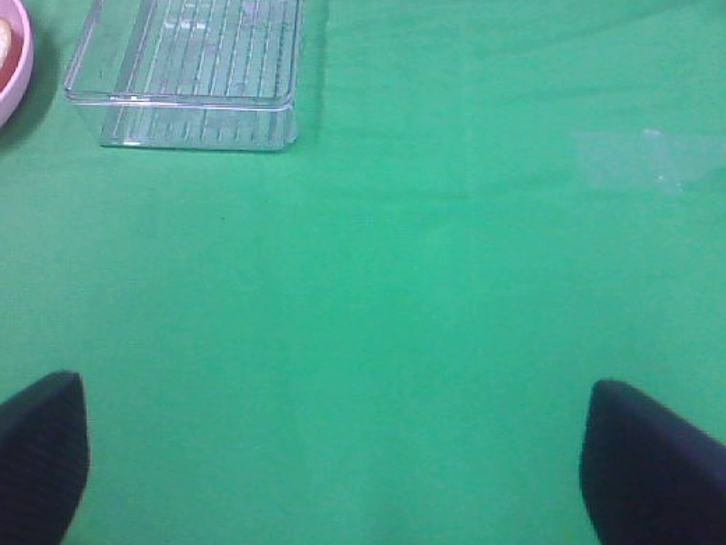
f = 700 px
the spot at (x=116, y=133) depth estimate: 424 mm
the spot at (x=489, y=248) depth estimate: 392 mm
the spot at (x=427, y=69) depth estimate: 469 mm
the spot at (x=193, y=463) depth estimate: 324 mm
the spot at (x=221, y=294) depth estimate: 372 mm
the spot at (x=99, y=94) depth estimate: 397 mm
the spot at (x=302, y=401) distance from viewpoint: 341 mm
